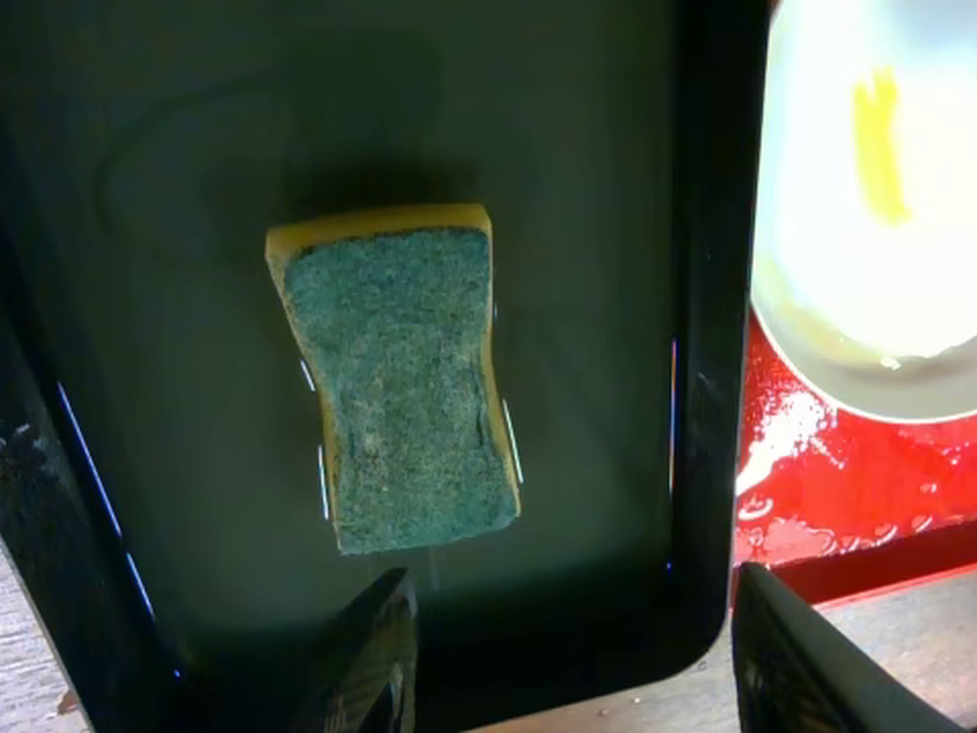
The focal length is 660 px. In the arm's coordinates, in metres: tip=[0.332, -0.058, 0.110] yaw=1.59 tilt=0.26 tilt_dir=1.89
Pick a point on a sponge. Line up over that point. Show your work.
Sponge: at (406, 387)
Spot straight below the gripper: (490, 364)
Offset right in the image ≈ -0.023 m
Offset up in the image ≈ -0.005 m
Image right, in the arm's axes = (cos(yaw), sin(yaw)) = (cos(1.59), sin(1.59)) = (-0.019, 1.000)
Image up, in the arm's axes = (-sin(yaw), cos(yaw)) = (-1.000, -0.019)
Move = offset right × image right + offset up × image up = -0.023 × (-0.019, 1.000) + (-0.005) × (-1.000, -0.019) = (0.005, -0.023) m
New position = tip + move = (0.332, -0.058) + (0.005, -0.023) = (0.337, -0.081) m
Length of the move = √(0.005² + (-0.023)²) = 0.024 m
Lined up already (within 0.02 m)? 0.024 ≥ 0.02, so no
